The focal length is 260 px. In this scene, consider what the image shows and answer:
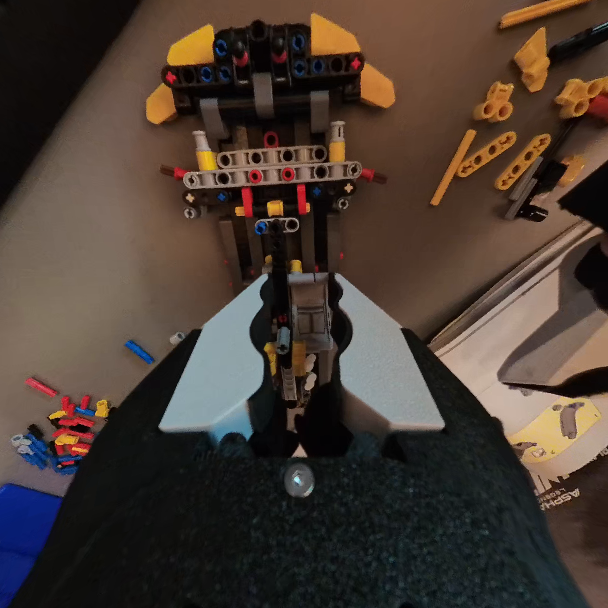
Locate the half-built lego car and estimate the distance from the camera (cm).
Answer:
(266, 138), 12.7 cm

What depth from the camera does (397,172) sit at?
0.149m

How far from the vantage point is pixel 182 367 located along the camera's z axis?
0.079 metres

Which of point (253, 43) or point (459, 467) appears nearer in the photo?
point (459, 467)

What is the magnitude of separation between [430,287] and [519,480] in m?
0.144

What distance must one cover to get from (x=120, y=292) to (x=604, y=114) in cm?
30.3

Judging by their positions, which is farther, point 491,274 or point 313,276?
point 491,274

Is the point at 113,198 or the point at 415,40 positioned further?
the point at 113,198

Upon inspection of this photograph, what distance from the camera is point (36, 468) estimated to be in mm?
271

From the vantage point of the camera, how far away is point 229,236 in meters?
0.154

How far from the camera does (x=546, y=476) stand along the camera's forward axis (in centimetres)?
24.1

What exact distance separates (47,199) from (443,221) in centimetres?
24.4

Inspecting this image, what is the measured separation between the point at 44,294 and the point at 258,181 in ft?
0.590

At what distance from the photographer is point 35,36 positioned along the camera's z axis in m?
0.109

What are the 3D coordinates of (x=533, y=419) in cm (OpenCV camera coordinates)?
(19.1, 9.6, 21.2)

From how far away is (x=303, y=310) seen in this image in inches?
6.00

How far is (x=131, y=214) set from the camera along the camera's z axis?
0.158m

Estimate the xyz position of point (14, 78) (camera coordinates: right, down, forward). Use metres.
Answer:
(-0.131, -0.102, 0.116)

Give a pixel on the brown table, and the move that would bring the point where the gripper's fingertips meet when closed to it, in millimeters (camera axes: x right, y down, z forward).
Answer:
(98, 230), offset (-130, -32, 10)
